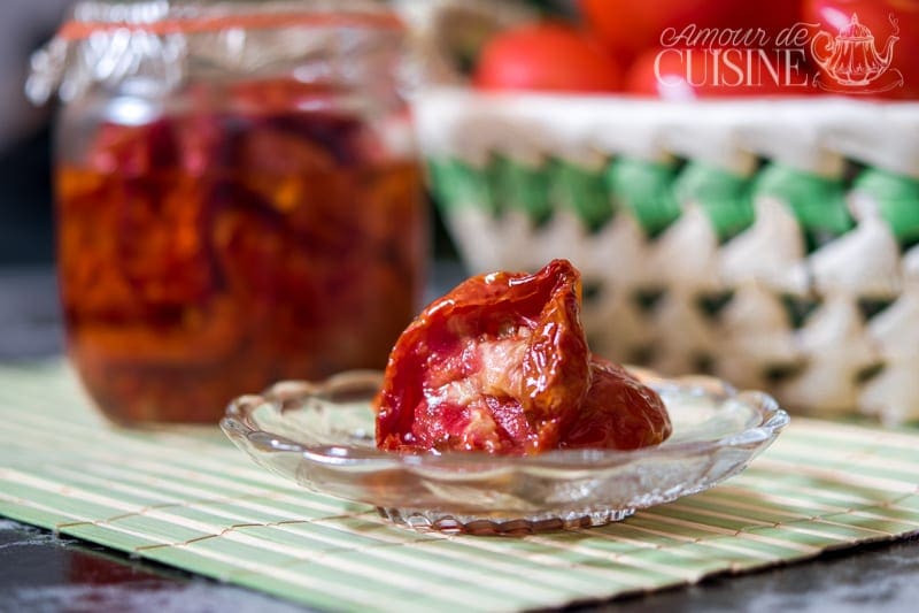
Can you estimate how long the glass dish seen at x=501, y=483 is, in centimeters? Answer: ~10.5cm
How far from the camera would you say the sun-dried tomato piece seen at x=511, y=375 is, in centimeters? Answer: ~41.9cm
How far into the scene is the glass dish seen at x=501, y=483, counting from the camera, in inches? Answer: ~15.7in
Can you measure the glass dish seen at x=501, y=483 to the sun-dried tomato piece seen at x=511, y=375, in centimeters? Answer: ~2.9cm
